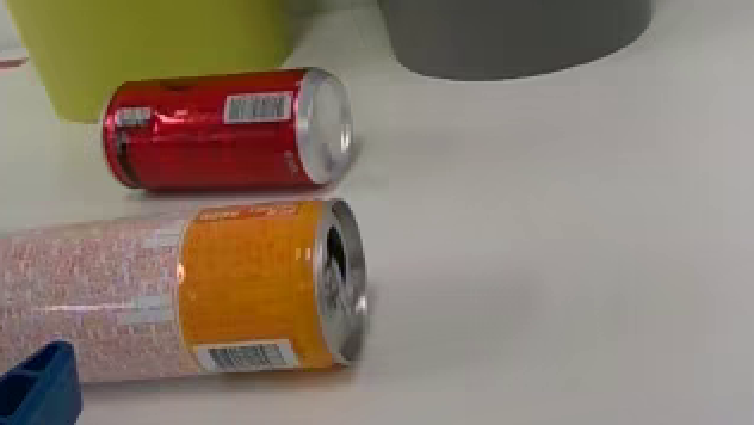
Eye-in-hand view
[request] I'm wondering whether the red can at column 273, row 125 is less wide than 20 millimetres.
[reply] No.
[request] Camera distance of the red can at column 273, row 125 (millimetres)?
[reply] 399 millimetres.
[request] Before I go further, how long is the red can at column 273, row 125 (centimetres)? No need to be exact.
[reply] 11 centimetres.
